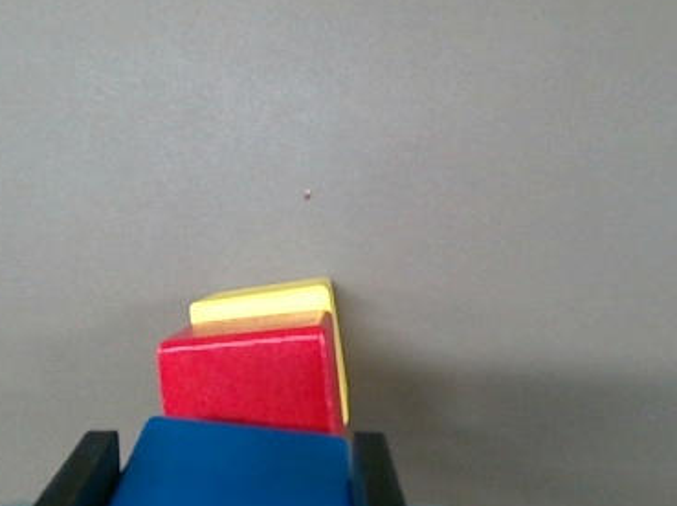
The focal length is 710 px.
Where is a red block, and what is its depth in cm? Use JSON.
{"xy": [250, 371], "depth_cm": 19.6}
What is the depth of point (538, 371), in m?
0.29
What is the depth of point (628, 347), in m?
0.29
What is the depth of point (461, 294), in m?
0.29
